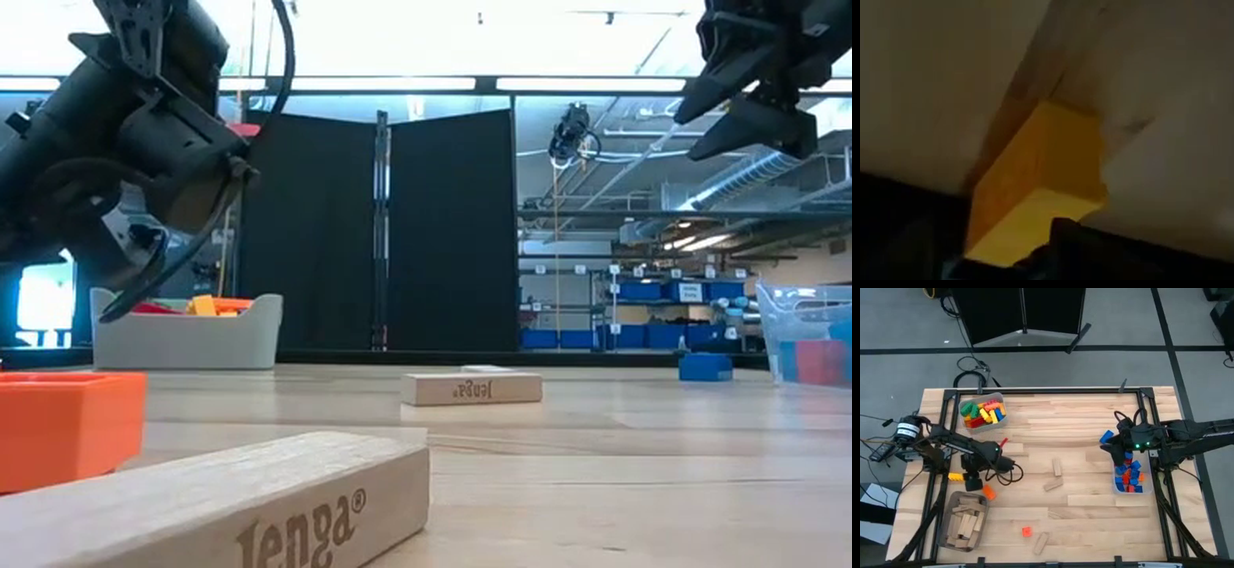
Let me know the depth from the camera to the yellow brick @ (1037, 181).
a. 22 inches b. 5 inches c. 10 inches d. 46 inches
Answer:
b
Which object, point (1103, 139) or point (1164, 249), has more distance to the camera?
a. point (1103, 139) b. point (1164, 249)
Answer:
b
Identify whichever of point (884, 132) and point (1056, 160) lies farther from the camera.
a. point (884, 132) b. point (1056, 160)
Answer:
a
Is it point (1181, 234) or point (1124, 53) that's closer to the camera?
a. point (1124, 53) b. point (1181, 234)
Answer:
a
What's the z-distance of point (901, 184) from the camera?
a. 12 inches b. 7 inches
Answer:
b
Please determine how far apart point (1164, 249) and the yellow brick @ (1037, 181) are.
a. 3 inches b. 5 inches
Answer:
b
